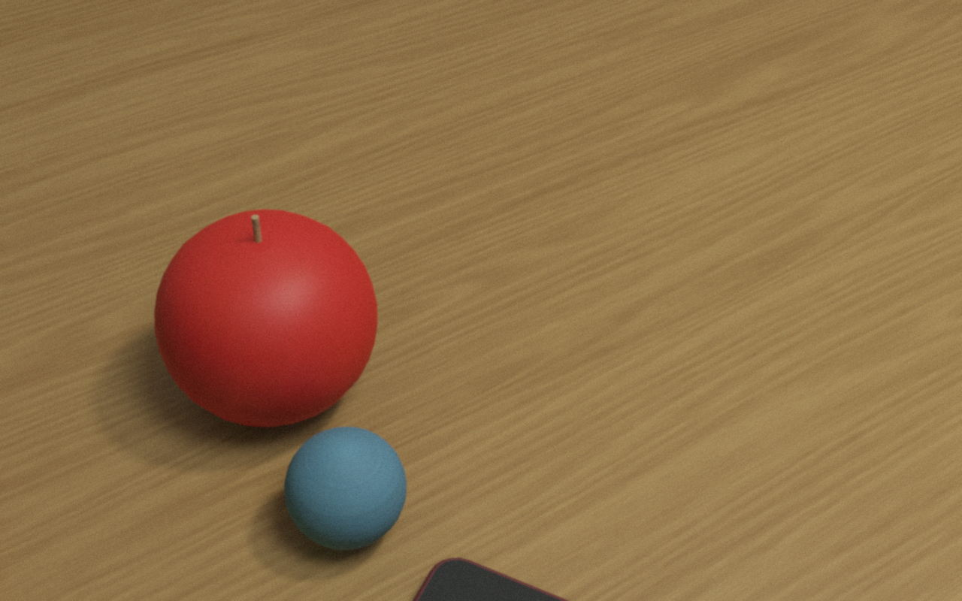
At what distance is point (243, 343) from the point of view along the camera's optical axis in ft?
1.279

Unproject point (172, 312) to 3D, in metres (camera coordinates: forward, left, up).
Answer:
(0.399, 0.102, -0.004)

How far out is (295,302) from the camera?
393 millimetres

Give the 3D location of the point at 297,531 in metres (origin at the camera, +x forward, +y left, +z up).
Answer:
(0.405, 0.061, -0.078)

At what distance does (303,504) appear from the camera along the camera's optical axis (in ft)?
1.239

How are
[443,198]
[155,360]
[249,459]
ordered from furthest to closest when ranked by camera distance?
[443,198] → [155,360] → [249,459]

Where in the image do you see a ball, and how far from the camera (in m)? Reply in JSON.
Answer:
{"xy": [345, 487], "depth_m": 0.374}

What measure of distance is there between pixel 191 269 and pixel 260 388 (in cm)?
4.6

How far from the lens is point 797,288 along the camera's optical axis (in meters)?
0.501

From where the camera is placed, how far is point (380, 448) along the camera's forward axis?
1.265ft

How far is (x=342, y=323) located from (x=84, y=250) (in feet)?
0.522

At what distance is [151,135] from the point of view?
0.564 metres

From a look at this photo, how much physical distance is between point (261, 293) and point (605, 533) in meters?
0.140

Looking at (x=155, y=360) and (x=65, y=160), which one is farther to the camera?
(x=65, y=160)

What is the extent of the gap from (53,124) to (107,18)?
0.097m

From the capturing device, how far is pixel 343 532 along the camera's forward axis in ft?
1.238

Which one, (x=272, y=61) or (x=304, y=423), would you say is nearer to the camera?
(x=304, y=423)

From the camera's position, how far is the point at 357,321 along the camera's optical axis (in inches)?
16.07
